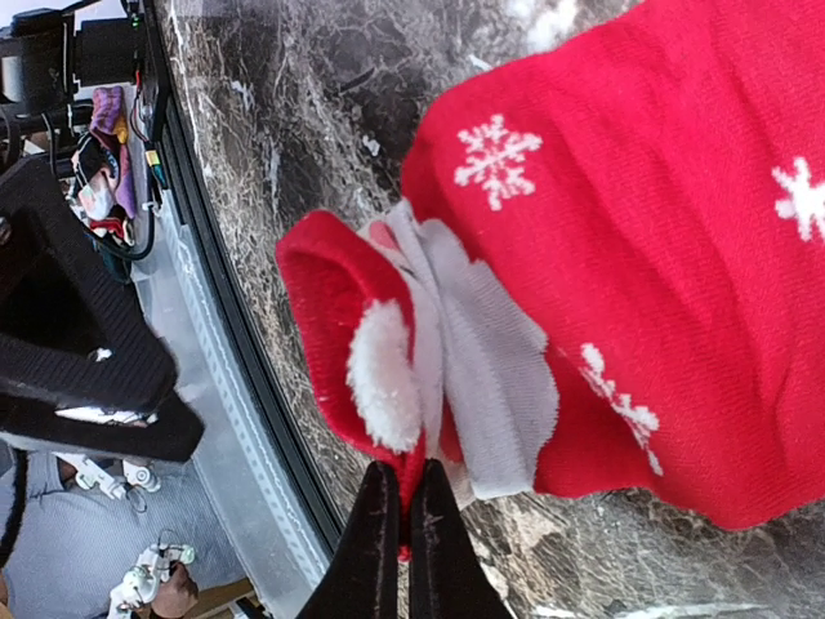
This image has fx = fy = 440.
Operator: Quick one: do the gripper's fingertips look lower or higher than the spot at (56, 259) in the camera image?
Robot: lower
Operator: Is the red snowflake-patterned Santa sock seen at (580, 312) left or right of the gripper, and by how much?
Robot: 24 millimeters to the right
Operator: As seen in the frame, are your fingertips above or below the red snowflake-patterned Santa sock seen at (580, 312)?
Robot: below
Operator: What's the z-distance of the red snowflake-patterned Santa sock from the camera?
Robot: 58 millimeters
